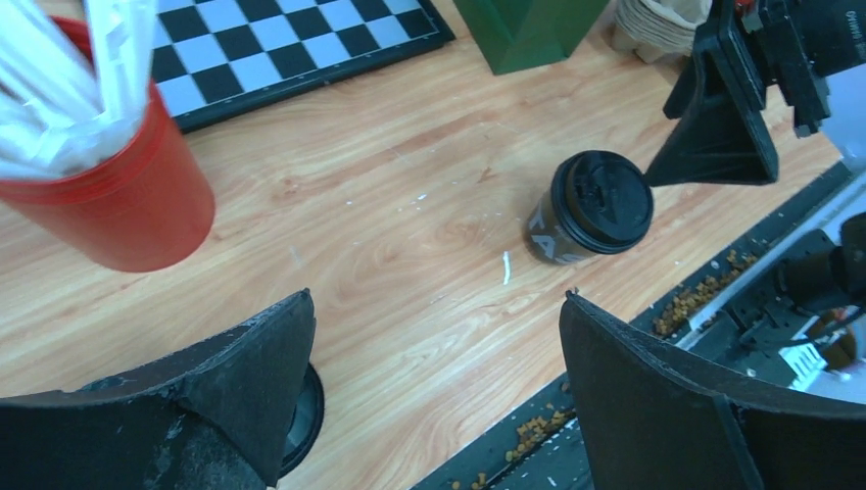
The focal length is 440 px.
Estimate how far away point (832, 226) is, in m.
0.565
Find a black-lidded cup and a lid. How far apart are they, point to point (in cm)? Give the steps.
Black-lidded cup: at (590, 218), depth ~ 33.8 cm
Lid: at (609, 193), depth ~ 35.3 cm
Gap across the image ~ 2.9 cm
Depth gap = 35.3 - 33.8 = 1.5 cm
Straight-line distance = sqrt(gap across the image**2 + depth gap**2) = sqrt(2.9**2 + 1.5**2) = 3.3 cm
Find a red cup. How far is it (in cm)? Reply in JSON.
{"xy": [131, 209], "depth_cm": 26.6}
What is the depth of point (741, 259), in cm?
53.2
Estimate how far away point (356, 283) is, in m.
0.389
